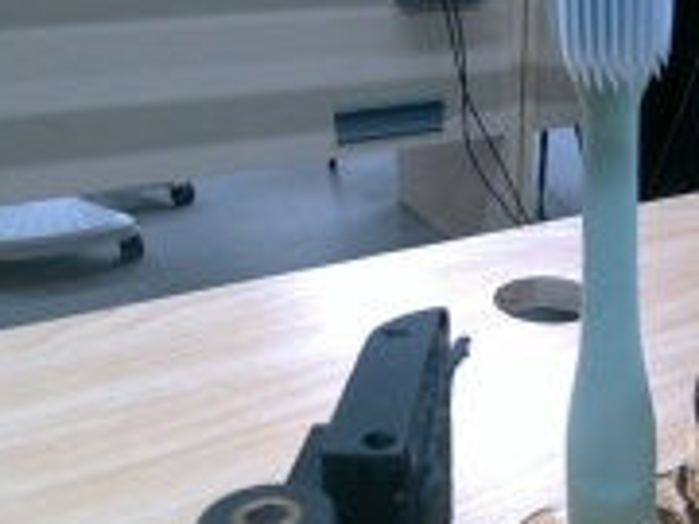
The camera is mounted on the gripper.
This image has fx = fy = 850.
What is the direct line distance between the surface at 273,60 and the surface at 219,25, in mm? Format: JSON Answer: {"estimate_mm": 101}
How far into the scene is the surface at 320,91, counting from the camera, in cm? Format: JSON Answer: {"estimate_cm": 152.2}
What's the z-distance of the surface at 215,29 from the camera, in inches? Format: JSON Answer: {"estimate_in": 56.5}
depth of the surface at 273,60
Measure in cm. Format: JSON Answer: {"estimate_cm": 147.9}
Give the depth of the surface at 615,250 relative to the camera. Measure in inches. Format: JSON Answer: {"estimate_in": 3.4}
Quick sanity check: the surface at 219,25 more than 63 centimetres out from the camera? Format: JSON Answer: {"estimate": true}
